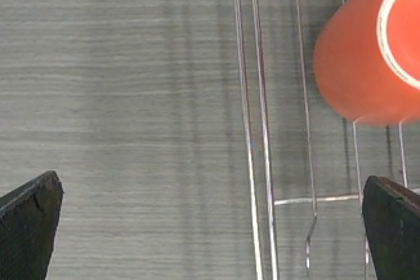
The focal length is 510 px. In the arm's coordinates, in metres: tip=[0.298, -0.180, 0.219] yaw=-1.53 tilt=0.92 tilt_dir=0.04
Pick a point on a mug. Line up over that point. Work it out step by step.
Mug: pixel (414, 45)
Spot straight below the gripper: (221, 165)
Error right in the picture ≈ 0.085 m
Error up in the picture ≈ 0.057 m
Picture right, in the arm's axes = (cos(yaw), sin(yaw)) = (cos(-1.53), sin(-1.53)) = (0.041, -0.999)
Picture up, in the arm's axes = (-sin(yaw), cos(yaw)) = (0.999, 0.041)
Move = error right * picture right + error up * picture up = 0.085 * (0.041, -0.999) + 0.057 * (0.999, 0.041) = (0.060, -0.083) m
Goal = tip + move = (0.298, -0.180) + (0.060, -0.083) = (0.358, -0.263) m
Length of the move = sqrt(0.060^2 + (-0.083)^2) = 0.102 m
Lined up before the move (within 0.02 m)? 0.102 >= 0.02, so no
